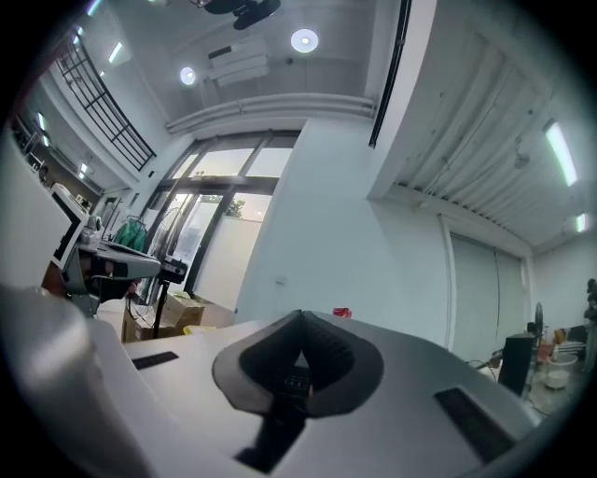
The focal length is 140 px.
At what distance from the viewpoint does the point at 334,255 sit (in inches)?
56.64

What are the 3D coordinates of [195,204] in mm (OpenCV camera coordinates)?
(-2009, -673, 2271)

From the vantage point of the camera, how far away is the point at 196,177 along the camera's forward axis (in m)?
2.401

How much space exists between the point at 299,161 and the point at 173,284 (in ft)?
9.292

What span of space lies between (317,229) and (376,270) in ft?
2.527

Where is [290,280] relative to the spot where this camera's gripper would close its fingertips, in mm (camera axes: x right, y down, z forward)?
(-98, 349, 1265)

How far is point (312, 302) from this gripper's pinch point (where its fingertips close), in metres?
1.297

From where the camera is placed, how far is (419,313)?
3.745 ft

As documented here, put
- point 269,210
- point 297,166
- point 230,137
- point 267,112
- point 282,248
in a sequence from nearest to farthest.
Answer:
point 282,248, point 269,210, point 297,166, point 267,112, point 230,137

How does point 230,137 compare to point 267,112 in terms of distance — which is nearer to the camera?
point 267,112

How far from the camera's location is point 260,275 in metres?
1.406

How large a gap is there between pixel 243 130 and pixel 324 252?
3838 mm

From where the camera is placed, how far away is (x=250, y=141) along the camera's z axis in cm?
291.5

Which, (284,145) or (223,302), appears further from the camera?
(284,145)

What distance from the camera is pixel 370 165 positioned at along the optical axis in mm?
1616

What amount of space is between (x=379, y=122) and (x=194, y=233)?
3.579 metres

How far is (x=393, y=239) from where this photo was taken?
1.464m

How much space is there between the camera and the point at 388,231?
150.4 cm

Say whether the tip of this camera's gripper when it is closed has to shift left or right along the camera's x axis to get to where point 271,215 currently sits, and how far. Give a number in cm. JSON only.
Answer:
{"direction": "left", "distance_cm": 34.4}

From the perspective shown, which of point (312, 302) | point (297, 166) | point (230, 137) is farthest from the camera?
point (230, 137)

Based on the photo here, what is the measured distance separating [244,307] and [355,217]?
1570mm

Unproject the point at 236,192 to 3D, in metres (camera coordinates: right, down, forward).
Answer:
(-1.148, -0.843, 2.303)

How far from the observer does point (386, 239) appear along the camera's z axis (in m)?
1.468

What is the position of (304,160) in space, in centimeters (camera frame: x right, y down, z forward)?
(5.3, -125.1, 202.3)

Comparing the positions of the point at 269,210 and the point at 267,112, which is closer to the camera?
the point at 269,210

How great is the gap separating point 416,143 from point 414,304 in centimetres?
158.6

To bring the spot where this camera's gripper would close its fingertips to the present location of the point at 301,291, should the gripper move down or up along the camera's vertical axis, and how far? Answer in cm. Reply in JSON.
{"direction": "down", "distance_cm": 44.8}
